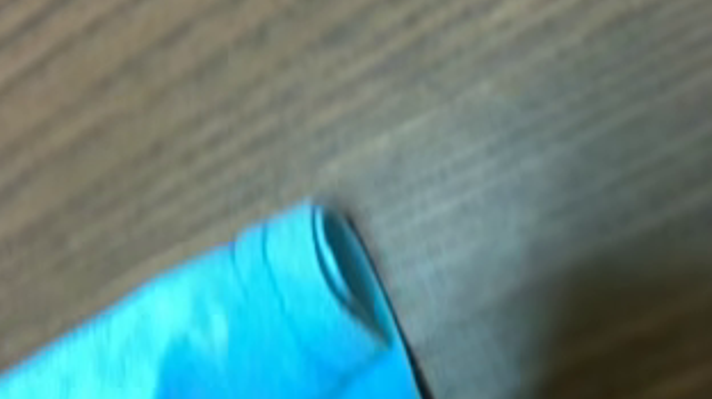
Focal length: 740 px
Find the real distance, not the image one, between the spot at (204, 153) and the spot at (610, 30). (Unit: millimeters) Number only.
77
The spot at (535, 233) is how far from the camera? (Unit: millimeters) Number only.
124
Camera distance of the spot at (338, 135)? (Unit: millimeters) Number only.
135
